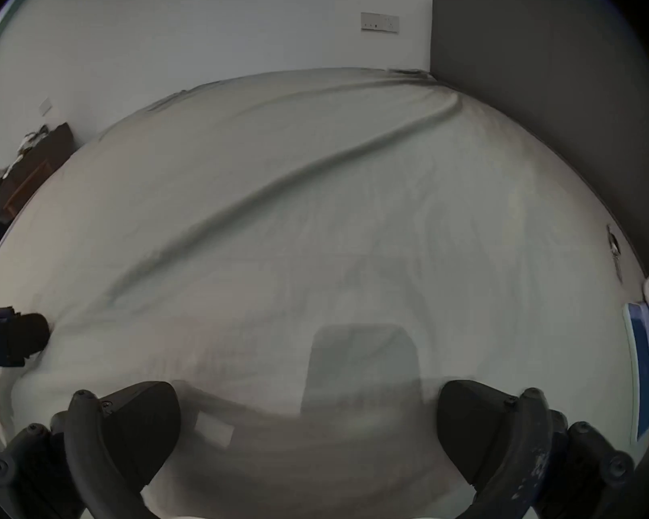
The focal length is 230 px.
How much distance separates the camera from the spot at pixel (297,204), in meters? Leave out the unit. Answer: 0.152
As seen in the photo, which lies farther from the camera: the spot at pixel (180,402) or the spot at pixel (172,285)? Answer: spot at pixel (172,285)
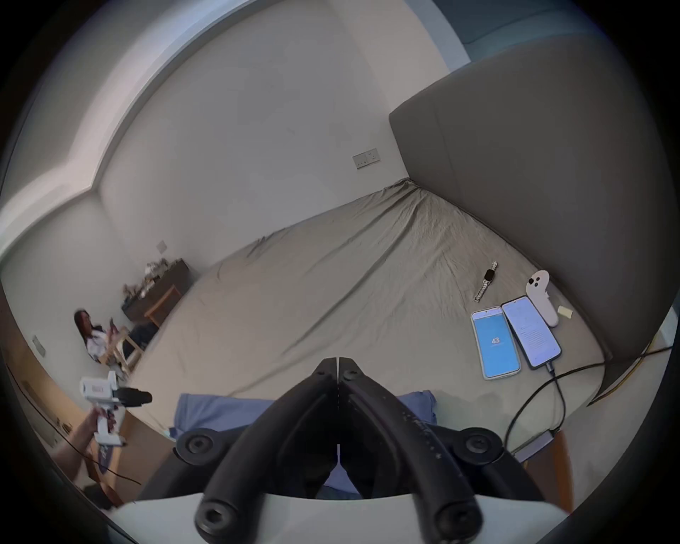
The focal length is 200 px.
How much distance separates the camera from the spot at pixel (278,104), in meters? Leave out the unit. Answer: 1.010
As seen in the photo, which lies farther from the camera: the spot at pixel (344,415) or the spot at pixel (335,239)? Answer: spot at pixel (335,239)
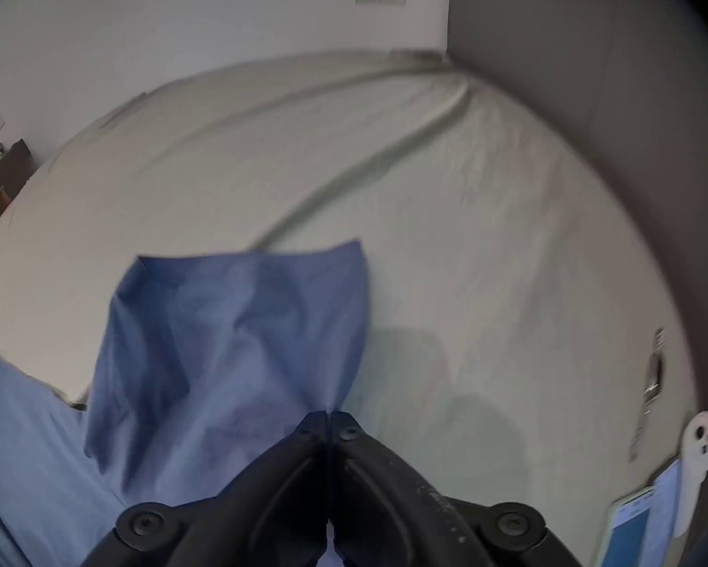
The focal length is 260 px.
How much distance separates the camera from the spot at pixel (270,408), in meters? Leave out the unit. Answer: 0.110
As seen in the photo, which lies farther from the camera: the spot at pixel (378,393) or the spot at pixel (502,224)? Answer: spot at pixel (502,224)
